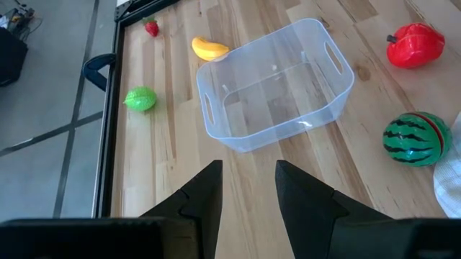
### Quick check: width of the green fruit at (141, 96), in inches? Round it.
2

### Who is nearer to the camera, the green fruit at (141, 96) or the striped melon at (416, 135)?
striped melon

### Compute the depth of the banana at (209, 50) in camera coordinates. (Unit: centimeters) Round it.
46

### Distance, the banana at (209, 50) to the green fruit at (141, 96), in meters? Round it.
0.16

